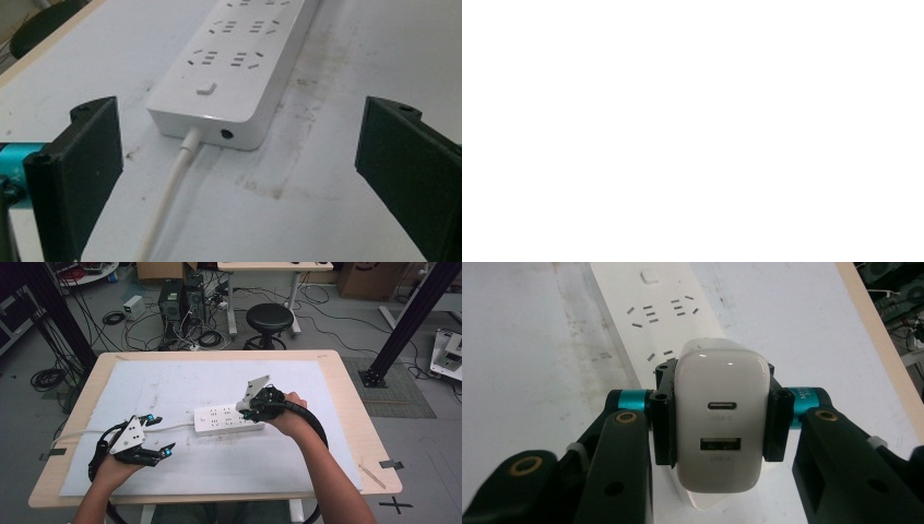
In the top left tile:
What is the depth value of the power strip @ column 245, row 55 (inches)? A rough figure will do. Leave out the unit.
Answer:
10
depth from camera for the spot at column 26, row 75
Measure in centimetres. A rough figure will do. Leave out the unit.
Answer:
39
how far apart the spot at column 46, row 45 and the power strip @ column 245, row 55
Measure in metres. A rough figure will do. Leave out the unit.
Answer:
0.33
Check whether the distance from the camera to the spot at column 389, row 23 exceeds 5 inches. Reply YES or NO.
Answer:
YES
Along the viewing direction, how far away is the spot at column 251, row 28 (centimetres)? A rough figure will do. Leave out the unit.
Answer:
27
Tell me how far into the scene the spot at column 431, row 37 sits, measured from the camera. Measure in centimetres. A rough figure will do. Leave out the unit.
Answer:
26
